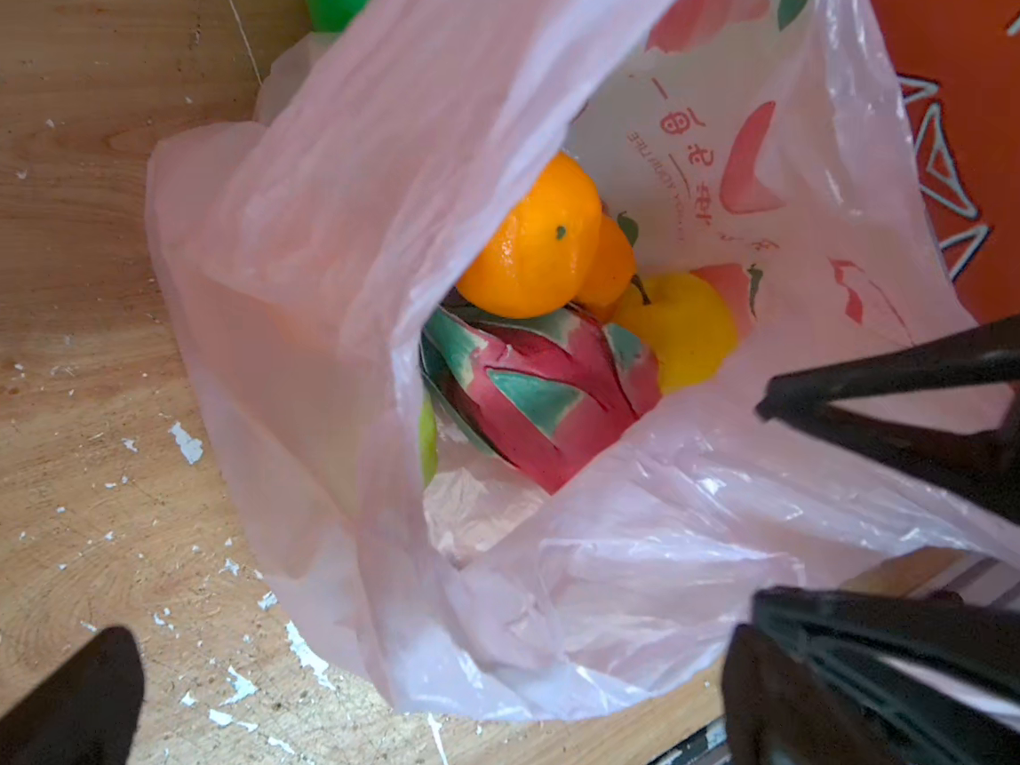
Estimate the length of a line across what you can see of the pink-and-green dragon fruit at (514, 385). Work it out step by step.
True span ≈ 7.9 cm
Opposite edges: (467, 429), (590, 316)
Span in pixels = √((590 − 467)² + (429 − 316)²) = 167 px
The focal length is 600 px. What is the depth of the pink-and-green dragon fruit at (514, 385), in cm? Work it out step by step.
Distance = focal length × true span ÷ span in pixels = 600 × 7.9 ÷ 167 = 28.4 cm
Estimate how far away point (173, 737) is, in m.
0.265
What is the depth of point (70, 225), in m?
0.289
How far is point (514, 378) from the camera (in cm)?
27.8
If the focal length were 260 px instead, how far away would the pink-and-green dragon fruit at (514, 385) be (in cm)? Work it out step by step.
Distance = focal length × true span ÷ span in pixels = 260 × 7.9 ÷ 167 = 12.3 cm
